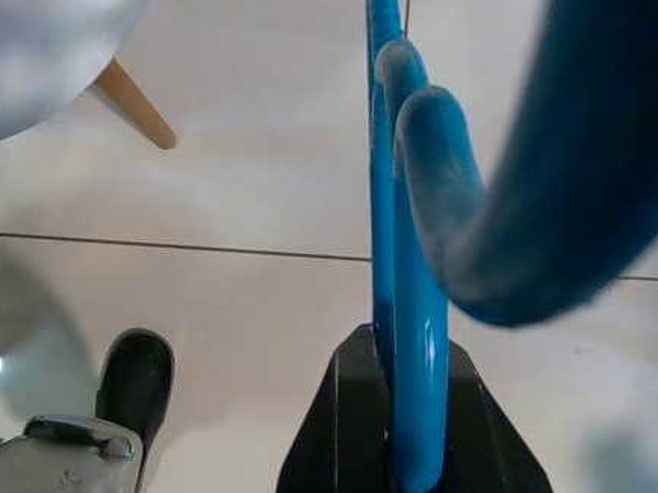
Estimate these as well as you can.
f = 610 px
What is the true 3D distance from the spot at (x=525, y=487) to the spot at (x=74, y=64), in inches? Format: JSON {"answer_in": 9.3}
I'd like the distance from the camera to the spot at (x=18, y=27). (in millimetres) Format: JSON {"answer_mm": 223}
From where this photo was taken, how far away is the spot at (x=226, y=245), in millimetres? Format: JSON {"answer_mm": 595}
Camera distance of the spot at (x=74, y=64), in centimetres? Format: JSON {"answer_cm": 24.2}
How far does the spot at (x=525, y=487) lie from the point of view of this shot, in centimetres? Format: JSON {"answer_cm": 6.8}
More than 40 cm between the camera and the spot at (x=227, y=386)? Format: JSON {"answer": true}
